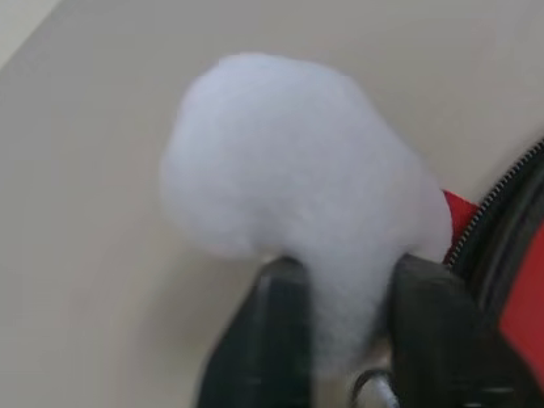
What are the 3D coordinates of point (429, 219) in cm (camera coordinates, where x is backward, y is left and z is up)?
(-10.4, -3.2, -0.3)

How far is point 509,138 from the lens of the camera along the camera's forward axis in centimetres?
15.4

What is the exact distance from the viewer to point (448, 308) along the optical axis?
0.242ft

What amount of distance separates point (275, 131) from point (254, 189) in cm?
1.1

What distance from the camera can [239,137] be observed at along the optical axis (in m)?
0.095

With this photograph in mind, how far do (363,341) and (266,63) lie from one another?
2.21 inches

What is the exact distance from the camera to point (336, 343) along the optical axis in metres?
0.091

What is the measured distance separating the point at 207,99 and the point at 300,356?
0.174 feet

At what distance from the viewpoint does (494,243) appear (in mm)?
130

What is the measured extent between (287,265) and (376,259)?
0.052 feet

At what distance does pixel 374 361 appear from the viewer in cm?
9.5

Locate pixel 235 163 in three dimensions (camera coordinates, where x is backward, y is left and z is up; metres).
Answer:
(-0.094, 0.006, 0.007)

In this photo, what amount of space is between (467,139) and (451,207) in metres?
0.025

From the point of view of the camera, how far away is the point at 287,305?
0.074 metres

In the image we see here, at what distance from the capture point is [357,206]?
0.297 ft

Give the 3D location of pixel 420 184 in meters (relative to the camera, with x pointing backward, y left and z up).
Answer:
(-0.102, -0.030, 0.004)

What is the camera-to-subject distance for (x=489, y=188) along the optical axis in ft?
0.478
